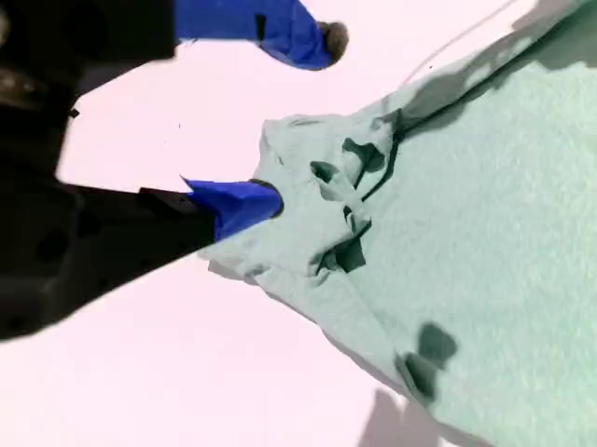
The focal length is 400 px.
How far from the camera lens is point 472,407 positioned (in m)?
0.14

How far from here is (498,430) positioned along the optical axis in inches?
5.34

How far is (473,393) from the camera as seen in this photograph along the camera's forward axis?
14.6 cm

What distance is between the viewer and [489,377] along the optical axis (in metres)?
0.14

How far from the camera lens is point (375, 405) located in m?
0.17

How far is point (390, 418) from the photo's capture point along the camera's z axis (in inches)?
6.35

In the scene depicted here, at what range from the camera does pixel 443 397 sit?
151 millimetres

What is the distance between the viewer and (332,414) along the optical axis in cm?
17.9

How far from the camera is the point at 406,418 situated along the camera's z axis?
15.7 cm
